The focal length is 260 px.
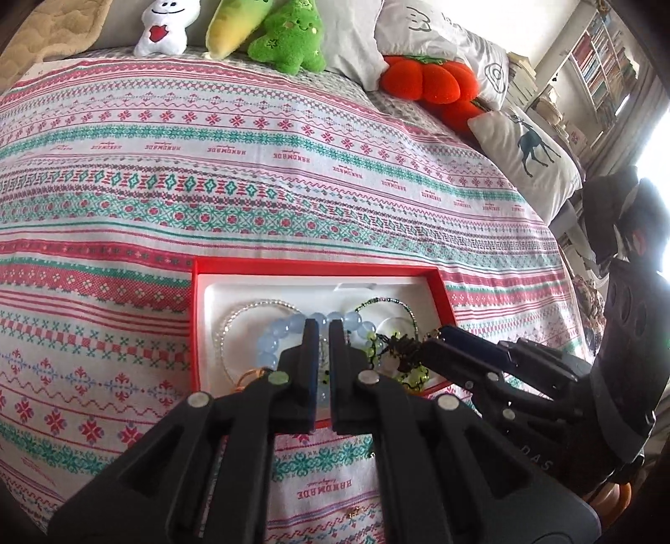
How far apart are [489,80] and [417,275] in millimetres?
1046

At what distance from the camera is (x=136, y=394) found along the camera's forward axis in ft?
0.360

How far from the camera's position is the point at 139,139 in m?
0.197

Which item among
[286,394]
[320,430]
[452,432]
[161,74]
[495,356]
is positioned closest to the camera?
[452,432]

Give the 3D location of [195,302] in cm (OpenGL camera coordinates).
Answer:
(-6.5, -1.9, -11.9)

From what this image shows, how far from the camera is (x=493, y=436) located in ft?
0.155

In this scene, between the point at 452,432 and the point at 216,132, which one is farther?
the point at 216,132

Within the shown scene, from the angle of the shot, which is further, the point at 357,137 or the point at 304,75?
the point at 304,75

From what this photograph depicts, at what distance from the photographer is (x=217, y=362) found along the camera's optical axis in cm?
12.1

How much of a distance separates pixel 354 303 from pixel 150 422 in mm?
156

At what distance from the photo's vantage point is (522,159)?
53.7 centimetres

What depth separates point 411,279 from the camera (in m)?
0.194

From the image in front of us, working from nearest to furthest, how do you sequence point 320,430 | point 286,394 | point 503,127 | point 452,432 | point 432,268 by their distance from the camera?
point 452,432
point 286,394
point 320,430
point 432,268
point 503,127

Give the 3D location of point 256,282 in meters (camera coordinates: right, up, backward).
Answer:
(-0.039, -0.010, -0.146)

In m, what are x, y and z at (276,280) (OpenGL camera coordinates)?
(-0.029, -0.010, -0.151)

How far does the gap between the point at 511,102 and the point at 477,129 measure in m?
0.519

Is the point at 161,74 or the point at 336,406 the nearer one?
the point at 336,406

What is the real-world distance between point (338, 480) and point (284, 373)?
0.417 feet

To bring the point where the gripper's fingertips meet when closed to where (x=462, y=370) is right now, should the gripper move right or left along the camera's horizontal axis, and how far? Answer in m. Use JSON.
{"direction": "right", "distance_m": 0.075}

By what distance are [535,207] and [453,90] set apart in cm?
40.5

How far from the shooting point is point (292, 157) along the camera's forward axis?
25.9cm

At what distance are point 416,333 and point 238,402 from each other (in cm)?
14.3

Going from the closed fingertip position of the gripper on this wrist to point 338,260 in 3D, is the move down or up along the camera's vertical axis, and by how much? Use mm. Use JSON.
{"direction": "up", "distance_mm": 38}

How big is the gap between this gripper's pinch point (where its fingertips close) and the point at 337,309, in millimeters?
35

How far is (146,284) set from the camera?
14.7 centimetres

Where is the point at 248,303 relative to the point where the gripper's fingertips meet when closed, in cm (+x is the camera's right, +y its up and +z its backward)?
(-4.3, 1.3, -1.2)

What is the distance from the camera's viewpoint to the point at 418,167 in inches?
13.81
